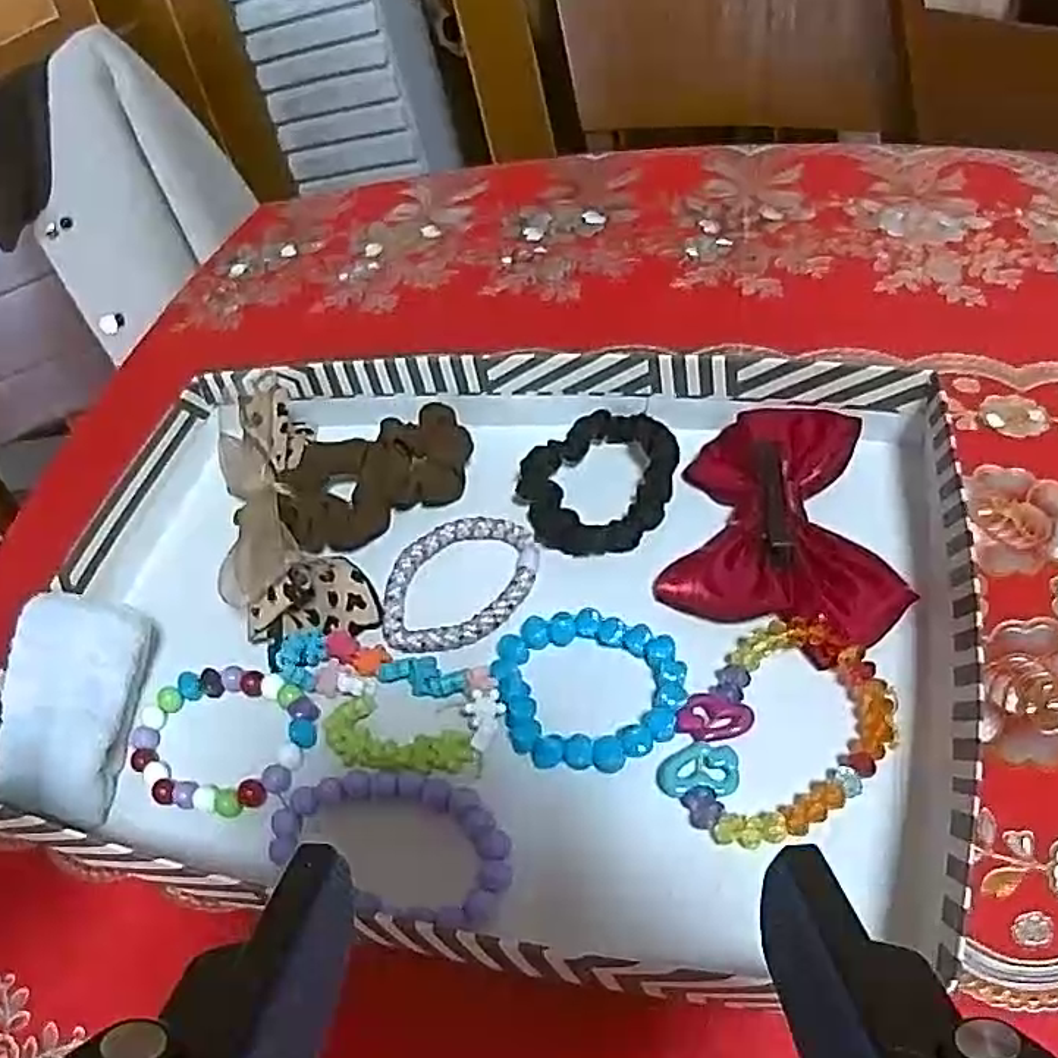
- Which direction, left or right in the image, do you nudge the brown scrunchie near [416, 465] to move it farther from the red bow clip?
- left
- Which side of the red bow clip, right or left in the image, would need padding to protect it from a sideways knock against the brown scrunchie near [416, 465]?
- left
